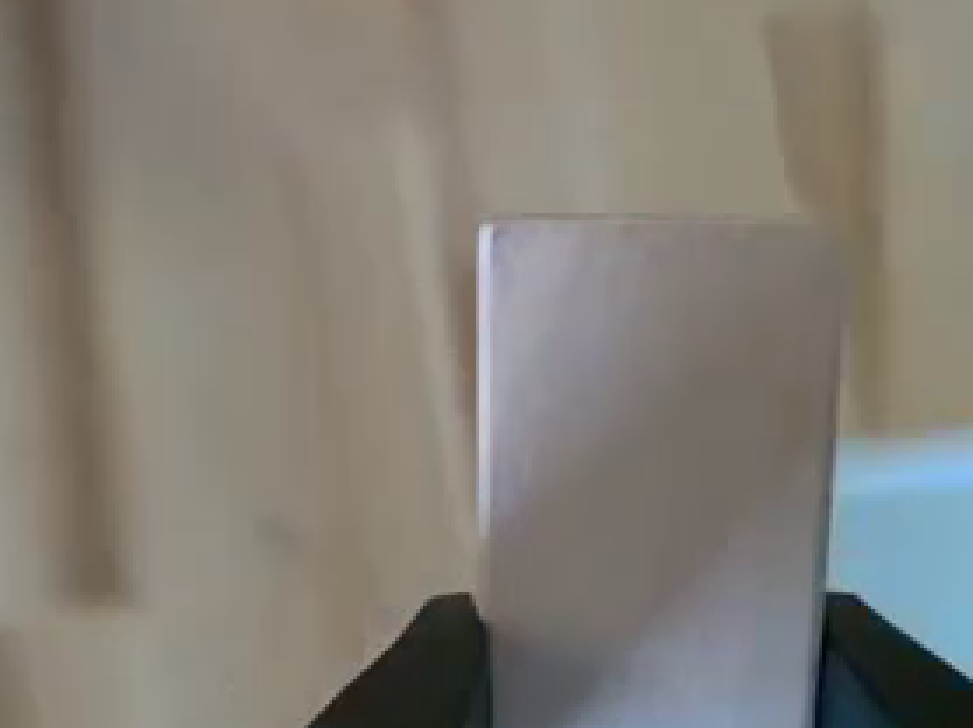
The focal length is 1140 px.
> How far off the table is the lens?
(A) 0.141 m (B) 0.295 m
B
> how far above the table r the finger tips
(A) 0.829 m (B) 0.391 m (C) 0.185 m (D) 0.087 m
C
